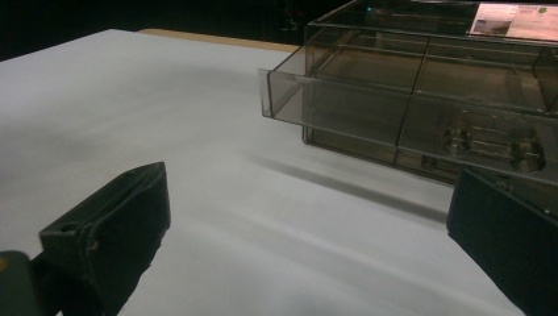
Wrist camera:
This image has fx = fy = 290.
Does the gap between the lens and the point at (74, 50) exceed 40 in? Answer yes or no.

no

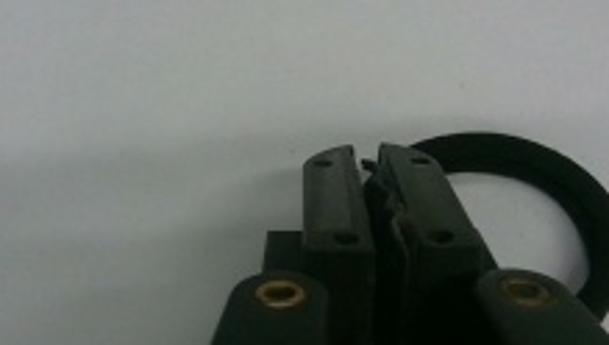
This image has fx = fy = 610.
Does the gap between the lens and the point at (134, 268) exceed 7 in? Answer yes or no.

no

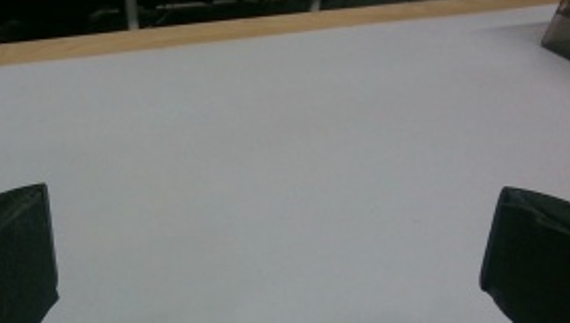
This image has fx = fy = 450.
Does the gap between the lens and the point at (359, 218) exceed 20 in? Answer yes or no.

no

